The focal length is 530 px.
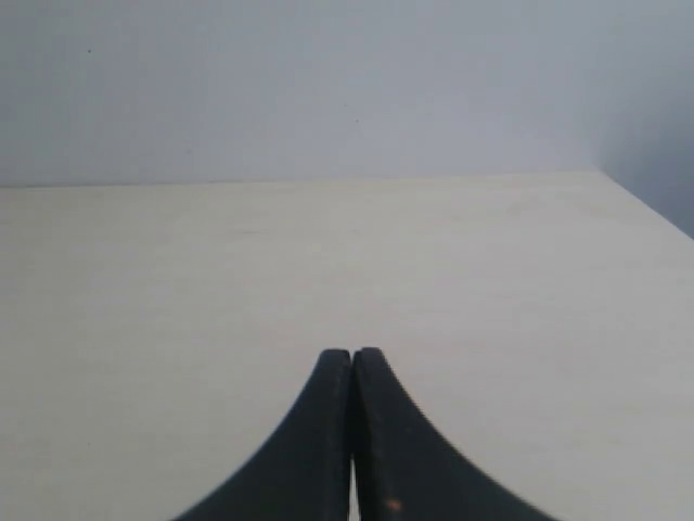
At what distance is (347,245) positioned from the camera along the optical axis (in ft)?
1.795

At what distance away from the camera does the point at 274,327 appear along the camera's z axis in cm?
43.2

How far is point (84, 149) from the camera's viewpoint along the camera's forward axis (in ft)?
2.129

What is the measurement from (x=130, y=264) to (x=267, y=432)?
251mm

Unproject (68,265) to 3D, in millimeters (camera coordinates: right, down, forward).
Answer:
(-262, 25, 510)

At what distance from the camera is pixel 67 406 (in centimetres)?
35.9

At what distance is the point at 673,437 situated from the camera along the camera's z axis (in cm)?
34.0

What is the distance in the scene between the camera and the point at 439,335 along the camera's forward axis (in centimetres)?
42.4

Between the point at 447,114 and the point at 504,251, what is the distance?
8.22 inches

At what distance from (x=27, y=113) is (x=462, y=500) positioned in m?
0.698

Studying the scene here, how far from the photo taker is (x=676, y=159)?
2.372 feet

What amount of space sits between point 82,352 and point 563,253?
0.442 metres

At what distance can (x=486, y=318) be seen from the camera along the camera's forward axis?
1.457 ft

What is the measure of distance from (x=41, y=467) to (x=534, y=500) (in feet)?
0.936

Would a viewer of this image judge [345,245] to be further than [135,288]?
Yes

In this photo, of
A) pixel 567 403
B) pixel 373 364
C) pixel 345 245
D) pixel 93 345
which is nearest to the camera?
pixel 373 364

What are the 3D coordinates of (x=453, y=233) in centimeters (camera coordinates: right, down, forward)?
(11.6, -0.6, 57.3)

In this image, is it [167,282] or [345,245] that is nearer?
[167,282]

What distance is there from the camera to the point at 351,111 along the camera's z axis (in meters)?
0.651

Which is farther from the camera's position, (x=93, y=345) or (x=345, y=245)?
(x=345, y=245)

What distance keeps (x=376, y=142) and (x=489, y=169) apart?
0.157 m

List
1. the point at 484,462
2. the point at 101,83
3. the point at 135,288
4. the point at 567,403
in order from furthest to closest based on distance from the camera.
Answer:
the point at 101,83 → the point at 135,288 → the point at 567,403 → the point at 484,462

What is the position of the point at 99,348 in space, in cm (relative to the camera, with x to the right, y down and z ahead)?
(-18.6, 8.3, 40.8)
